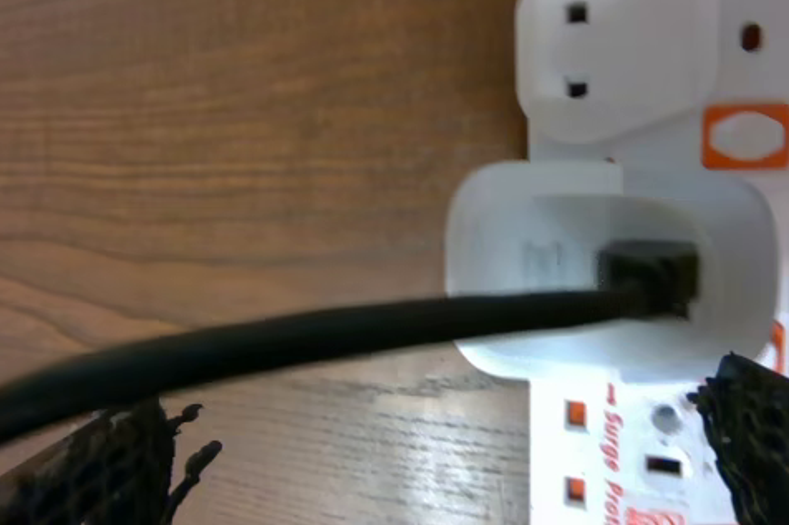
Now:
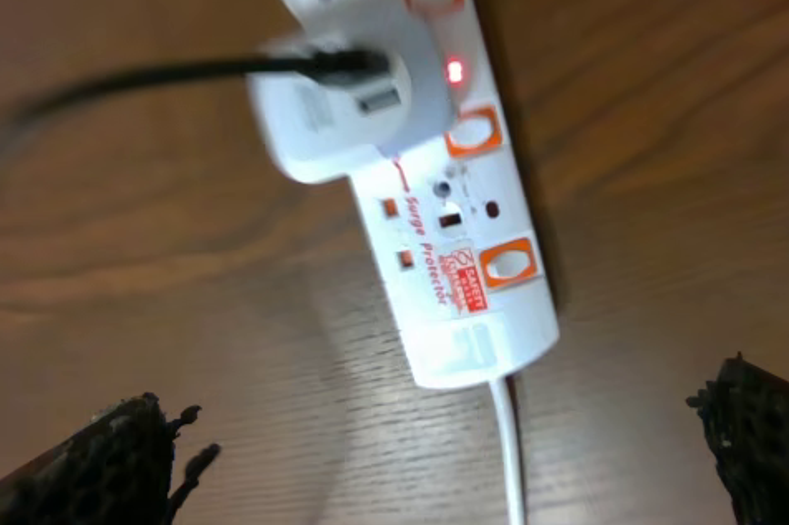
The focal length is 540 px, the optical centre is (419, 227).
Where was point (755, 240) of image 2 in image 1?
out of view
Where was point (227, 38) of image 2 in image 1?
[406, 102]
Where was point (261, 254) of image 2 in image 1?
[363, 380]
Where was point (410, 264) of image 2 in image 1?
[579, 498]
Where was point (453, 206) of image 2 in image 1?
[676, 449]
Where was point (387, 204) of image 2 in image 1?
[573, 408]
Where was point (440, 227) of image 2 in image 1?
[644, 470]
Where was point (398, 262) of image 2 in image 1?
[563, 490]
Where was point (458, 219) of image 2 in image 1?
[677, 469]
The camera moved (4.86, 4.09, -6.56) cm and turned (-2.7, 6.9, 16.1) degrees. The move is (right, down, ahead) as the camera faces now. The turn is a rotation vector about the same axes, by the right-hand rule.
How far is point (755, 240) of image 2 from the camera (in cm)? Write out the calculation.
Match in image 1: out of view, so can't triangulate
Depth ≈ 22.2 cm
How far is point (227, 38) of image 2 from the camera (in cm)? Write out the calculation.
Match in image 1: (406, 102)
Lens distortion: small
Without the rotation = (406, 102) rotated by (2.7, -6.9, -16.1) degrees = (302, 91)
Disparity in x = 302 - 227 = 75 px
Pixels from centre = 302 - 419 = -117 px
Depth = (focal length × move right - pixels from centre × move ahead) / disparity = (540 × 4.86 - (-117) × (-6.56)) / 75 = (2624.4 - 767.52) / 75 = 1856.88 / 75 = 24.8 cm
